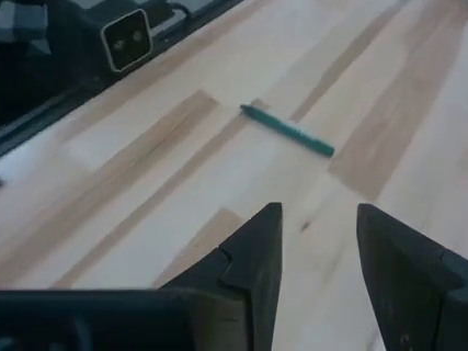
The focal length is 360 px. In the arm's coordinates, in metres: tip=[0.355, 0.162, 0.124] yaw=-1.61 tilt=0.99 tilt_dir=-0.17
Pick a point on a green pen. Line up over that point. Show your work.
Green pen: at (270, 121)
Going straight down, the gripper lands at: (258, 312)
Offset right in the image ~ 0.002 m
Offset up in the image ~ 0.151 m
Image right, in the arm's axes = (cos(yaw), sin(yaw)) = (cos(-1.61), sin(-1.61)) = (-0.039, -0.999)
Image up, in the arm's axes = (-sin(yaw), cos(yaw)) = (0.999, -0.039)
Move = offset right * image right + offset up * image up = 0.002 * (-0.039, -0.999) + 0.151 * (0.999, -0.039) = (0.151, -0.008) m
Target = tip + move = (0.355, 0.162) + (0.151, -0.008) = (0.506, 0.154) m
Length of the move = sqrt(0.151**2 + (-0.008)**2) = 0.151 m
Lined up already (within 0.02 m)? 0.151 >= 0.02, so no
